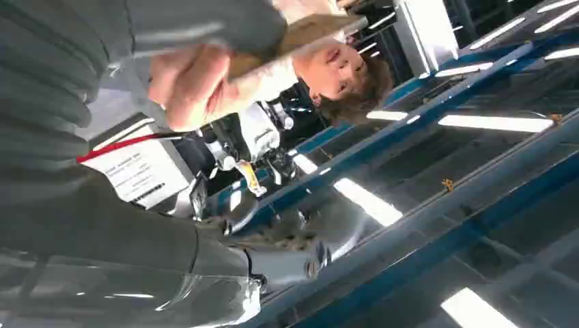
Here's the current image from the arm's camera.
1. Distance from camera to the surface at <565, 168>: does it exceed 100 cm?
Yes
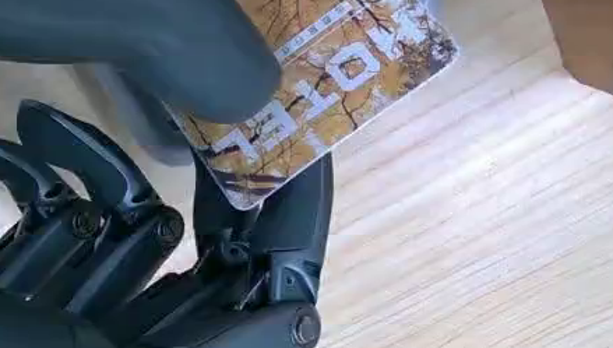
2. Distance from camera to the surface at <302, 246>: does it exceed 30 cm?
No
